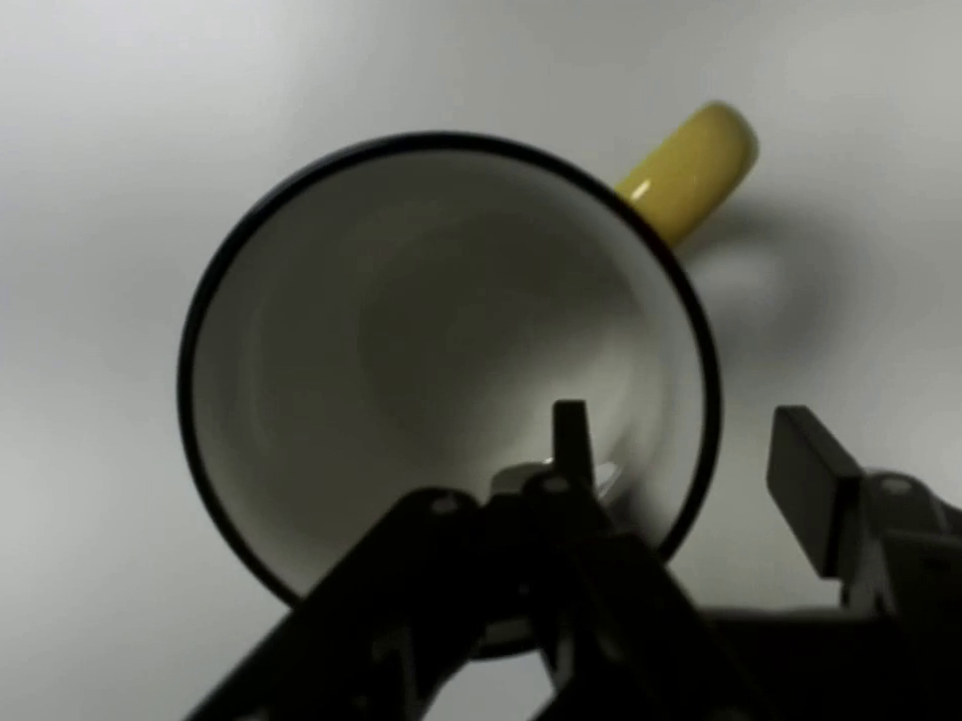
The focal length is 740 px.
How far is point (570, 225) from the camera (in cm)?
17.1
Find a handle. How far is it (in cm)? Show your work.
Pixel: (698, 162)
Edges: (665, 139), (723, 199)
Size in the image = √((723 − 665)² + (199 − 139)²) = 83 px
Real size ≈ 1.9 cm
Distance = focal length × real size / size in the image = 740 × 1.9 / 83 = 16.9 cm
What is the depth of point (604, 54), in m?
0.212
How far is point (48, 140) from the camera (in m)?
0.221
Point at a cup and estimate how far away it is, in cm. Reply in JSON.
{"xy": [444, 288], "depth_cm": 20.5}
